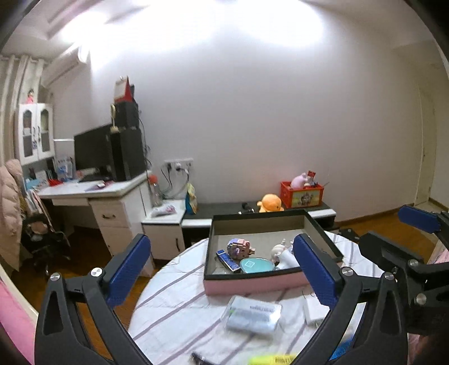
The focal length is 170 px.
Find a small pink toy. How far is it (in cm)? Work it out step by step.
Pixel: (239, 248)
Endpoints: (226, 249), (254, 249)
Apparent size = 254 - 226 = 28 px
True size ≈ 6.2 cm
Distance = focal length · true size / apparent size = 170 · 6.2 / 28 = 37.6 cm
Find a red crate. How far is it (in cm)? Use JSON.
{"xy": [307, 196], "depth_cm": 123.8}
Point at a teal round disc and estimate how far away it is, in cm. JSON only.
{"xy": [251, 265], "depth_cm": 31.0}
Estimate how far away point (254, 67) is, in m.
1.16
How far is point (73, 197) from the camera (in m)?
0.92
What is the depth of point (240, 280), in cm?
26.7
